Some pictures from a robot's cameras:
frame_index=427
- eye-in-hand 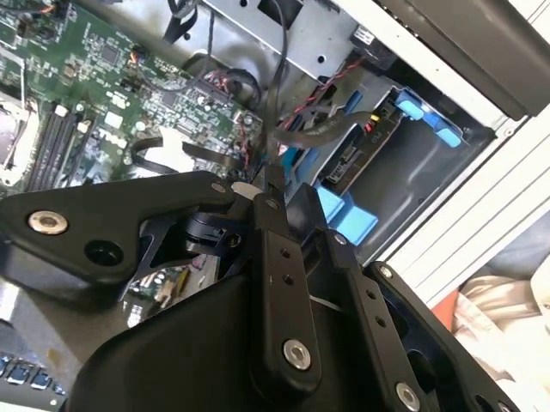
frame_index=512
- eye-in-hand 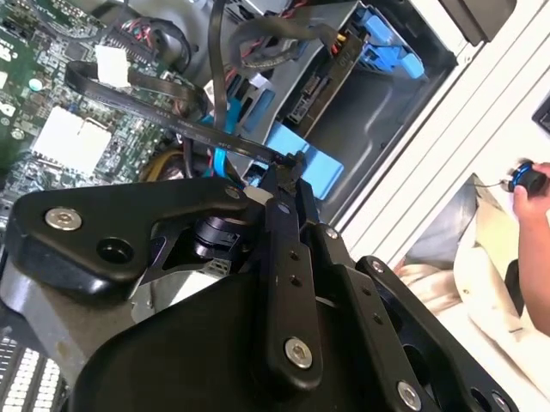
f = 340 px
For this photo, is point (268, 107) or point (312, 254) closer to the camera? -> Going with point (312, 254).
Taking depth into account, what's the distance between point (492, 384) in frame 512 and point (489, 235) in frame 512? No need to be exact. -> About 838mm.
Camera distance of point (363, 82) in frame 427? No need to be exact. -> 221mm or so.
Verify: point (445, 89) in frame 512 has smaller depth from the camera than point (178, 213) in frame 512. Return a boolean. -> False
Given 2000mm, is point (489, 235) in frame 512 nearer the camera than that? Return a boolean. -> True
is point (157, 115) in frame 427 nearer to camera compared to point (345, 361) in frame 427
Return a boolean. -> False
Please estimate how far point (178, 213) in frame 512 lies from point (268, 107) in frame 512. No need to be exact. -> The distance is about 129mm.
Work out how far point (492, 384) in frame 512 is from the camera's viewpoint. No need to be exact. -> About 83mm.
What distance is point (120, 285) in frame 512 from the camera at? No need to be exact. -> Approximately 65mm.
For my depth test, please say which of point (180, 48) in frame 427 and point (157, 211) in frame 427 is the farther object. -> Point (180, 48) in frame 427.
